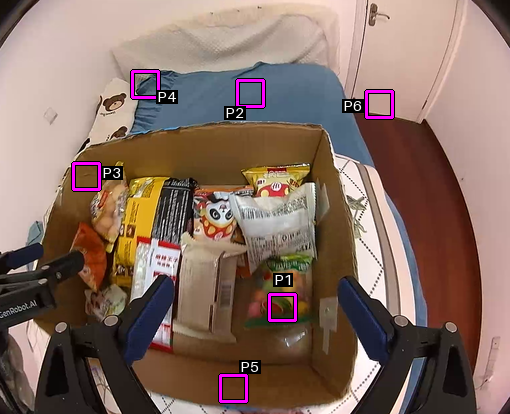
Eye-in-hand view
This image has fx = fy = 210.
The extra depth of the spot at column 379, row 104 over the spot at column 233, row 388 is 1231 mm.
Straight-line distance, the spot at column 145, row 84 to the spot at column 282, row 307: 1553 mm.
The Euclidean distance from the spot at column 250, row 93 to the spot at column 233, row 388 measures 1100 mm.
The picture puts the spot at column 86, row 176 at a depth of 225 mm.
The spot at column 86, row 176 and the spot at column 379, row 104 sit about 1902 mm from each other.
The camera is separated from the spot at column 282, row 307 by 178 mm.
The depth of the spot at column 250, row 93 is 939 mm.
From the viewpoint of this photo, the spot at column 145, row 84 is 1097 mm away.
